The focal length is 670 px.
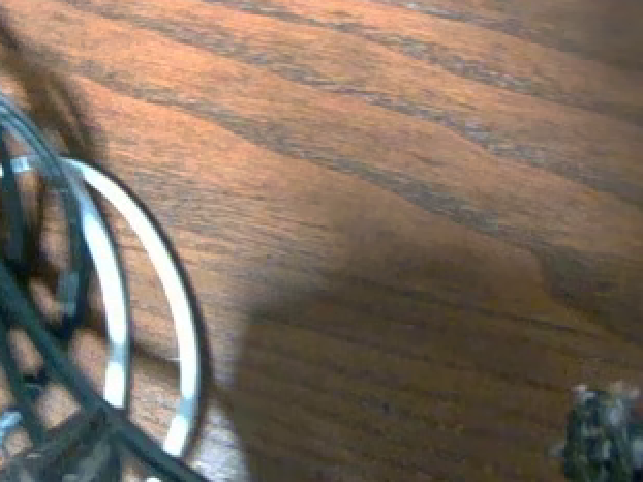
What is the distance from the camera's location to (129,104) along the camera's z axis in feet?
0.462

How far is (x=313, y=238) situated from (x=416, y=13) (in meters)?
0.048

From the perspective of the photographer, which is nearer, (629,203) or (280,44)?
(629,203)

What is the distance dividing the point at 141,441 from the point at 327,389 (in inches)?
1.47

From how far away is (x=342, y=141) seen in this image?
0.422 feet

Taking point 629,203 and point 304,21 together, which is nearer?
point 629,203

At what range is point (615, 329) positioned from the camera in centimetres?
11.2

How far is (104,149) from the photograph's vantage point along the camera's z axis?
14.0cm

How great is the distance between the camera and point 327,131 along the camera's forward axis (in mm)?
130

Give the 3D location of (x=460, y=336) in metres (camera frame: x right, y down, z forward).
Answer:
(0.024, 0.017, 0.117)

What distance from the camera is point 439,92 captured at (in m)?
0.126

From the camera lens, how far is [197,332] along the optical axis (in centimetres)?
12.8

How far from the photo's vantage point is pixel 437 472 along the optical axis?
114 millimetres

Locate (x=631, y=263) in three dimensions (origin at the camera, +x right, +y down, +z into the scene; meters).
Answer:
(0.053, 0.004, 0.113)

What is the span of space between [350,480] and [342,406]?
0.013 meters

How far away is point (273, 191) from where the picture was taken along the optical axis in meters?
0.130

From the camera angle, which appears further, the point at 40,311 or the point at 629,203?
the point at 40,311

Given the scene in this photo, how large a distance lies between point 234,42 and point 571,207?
74 millimetres

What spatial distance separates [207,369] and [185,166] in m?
0.040

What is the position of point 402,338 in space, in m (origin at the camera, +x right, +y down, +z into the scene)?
(0.014, 0.017, 0.120)

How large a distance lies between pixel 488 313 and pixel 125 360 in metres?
0.070
